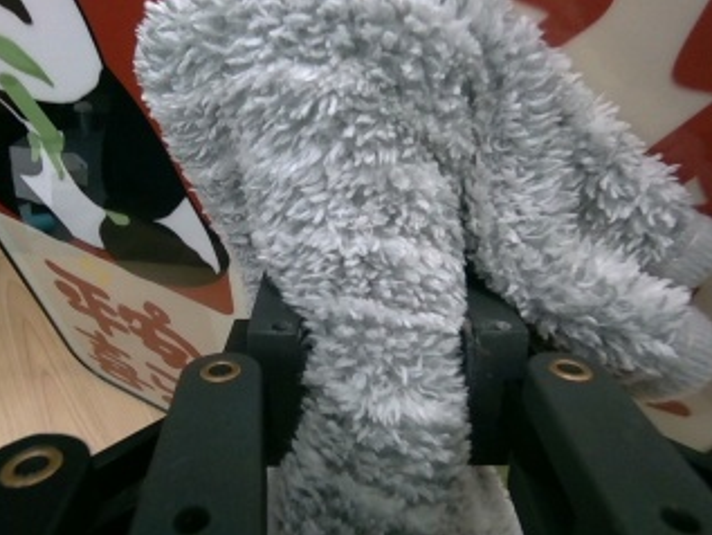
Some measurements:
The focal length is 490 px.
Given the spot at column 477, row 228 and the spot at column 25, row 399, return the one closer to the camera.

spot at column 477, row 228

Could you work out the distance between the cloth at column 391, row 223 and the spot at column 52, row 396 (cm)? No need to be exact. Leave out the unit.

35

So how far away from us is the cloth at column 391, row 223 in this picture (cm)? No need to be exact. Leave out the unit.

8

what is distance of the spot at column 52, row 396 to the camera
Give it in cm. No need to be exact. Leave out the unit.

33

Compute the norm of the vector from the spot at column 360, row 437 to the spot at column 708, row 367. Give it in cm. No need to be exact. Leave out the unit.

6

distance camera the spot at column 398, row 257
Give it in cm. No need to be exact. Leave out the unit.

8

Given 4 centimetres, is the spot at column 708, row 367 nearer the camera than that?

No.

